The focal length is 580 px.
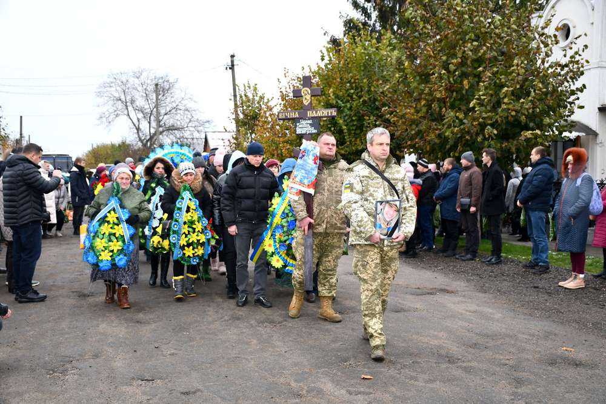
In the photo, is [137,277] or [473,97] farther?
[473,97]

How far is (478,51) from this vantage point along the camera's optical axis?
12.6 m

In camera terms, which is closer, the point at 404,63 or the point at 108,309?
the point at 108,309

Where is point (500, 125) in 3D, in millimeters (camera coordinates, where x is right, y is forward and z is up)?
(4296, 12609, 1663)

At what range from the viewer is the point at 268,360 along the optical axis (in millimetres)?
5383

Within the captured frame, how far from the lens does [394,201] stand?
552cm

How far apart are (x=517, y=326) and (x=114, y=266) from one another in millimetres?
4986

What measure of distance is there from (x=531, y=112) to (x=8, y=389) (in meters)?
11.0

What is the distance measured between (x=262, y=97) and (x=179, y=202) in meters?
23.6

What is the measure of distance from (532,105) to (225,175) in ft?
23.6

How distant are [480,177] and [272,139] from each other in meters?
11.6

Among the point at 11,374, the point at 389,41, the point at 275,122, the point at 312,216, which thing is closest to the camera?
the point at 11,374

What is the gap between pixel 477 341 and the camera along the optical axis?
234 inches

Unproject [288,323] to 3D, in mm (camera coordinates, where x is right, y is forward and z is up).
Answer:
(-173, 6734, -1410)

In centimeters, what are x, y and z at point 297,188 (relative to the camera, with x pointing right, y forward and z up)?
(-7, 675, 16)

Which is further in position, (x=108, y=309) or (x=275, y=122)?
(x=275, y=122)

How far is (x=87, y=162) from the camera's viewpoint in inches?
2948

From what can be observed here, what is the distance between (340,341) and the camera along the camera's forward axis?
5914mm

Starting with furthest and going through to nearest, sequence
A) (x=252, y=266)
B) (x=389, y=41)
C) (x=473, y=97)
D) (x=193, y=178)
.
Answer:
1. (x=389, y=41)
2. (x=473, y=97)
3. (x=252, y=266)
4. (x=193, y=178)

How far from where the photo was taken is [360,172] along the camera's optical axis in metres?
5.52

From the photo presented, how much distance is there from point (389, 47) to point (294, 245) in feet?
39.4

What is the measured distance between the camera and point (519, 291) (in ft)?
28.1

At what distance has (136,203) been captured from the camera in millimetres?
7738
